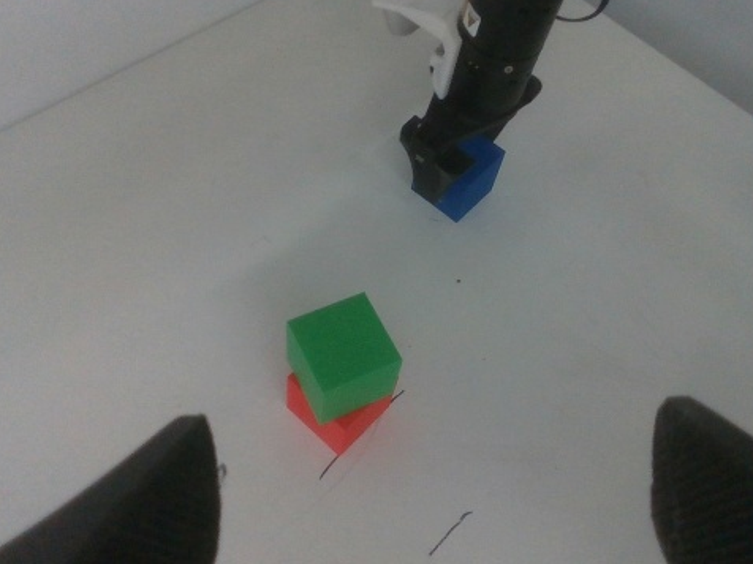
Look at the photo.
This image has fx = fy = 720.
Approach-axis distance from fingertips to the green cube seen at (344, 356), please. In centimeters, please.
26.5 cm
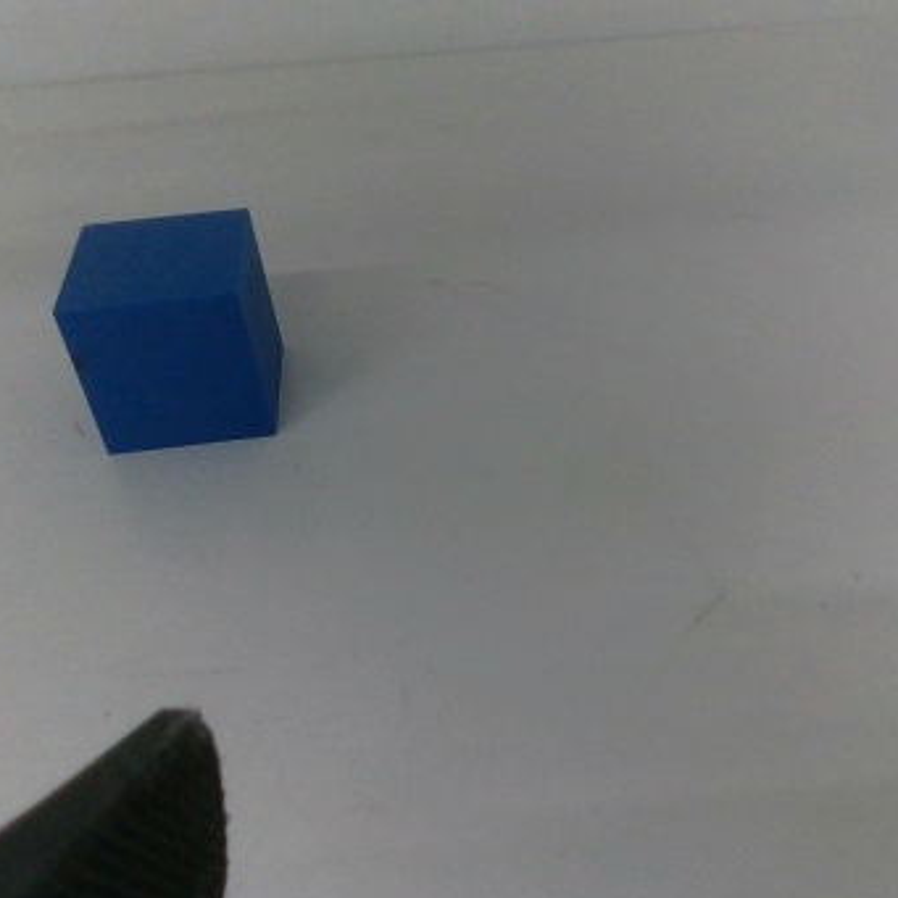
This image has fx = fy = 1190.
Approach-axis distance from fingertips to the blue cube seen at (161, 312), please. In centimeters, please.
23.0 cm
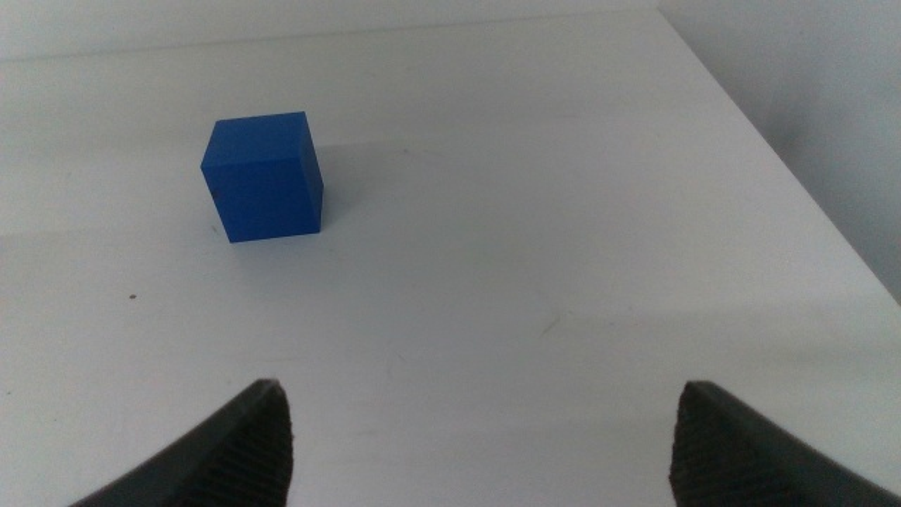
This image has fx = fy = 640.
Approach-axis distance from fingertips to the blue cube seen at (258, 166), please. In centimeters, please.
23.2 cm
